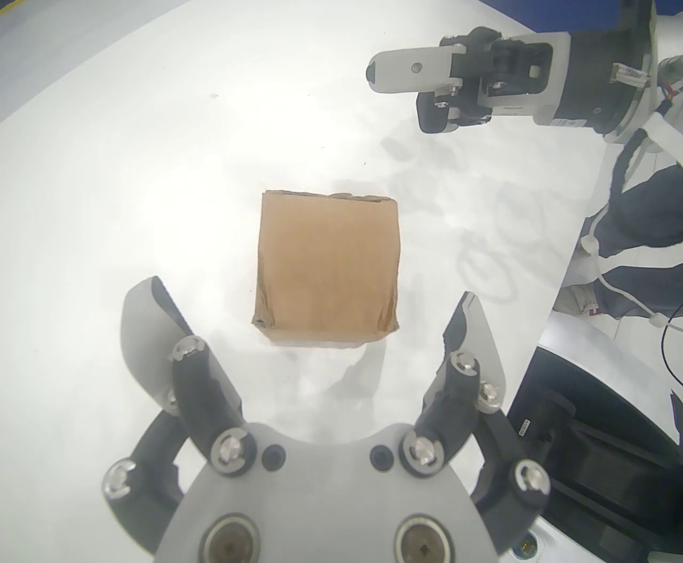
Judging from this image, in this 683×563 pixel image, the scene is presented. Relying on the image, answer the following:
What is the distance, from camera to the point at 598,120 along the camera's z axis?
14.0 centimetres

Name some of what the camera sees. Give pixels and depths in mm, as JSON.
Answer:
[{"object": "carton", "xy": [325, 265], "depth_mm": 123}]

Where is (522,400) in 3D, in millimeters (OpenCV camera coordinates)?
(459, 286, 591)

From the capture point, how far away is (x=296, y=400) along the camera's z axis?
192 mm

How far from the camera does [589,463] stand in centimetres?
48.6

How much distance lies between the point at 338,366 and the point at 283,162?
0.665ft

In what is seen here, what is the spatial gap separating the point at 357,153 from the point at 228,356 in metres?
0.23

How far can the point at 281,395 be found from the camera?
0.19 metres

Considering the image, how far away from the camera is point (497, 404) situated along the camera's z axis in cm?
7.8

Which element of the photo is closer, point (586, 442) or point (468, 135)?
point (468, 135)

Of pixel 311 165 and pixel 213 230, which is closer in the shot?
pixel 213 230

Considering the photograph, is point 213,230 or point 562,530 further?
point 562,530

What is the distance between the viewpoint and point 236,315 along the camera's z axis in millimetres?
208

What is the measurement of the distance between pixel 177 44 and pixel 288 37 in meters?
0.14

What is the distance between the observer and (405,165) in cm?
26.7

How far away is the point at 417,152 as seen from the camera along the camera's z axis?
273mm

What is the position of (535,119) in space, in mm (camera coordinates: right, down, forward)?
(141, -112, 166)

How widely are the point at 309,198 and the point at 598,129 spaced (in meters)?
0.20
